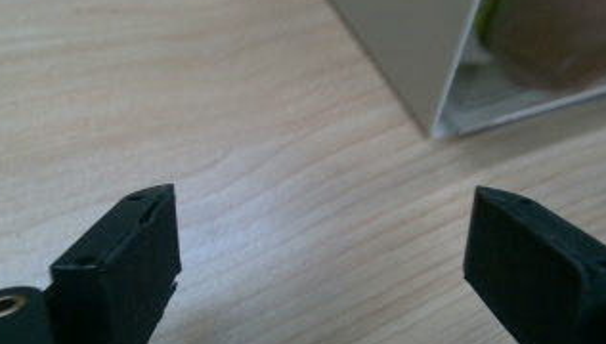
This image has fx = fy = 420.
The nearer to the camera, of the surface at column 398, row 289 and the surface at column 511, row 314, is the surface at column 511, row 314.
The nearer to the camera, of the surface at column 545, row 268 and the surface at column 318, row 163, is the surface at column 545, row 268.
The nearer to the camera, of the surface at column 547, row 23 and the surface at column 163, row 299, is the surface at column 163, row 299.
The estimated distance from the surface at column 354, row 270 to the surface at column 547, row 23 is 4 inches.
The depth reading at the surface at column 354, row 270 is 5 inches.
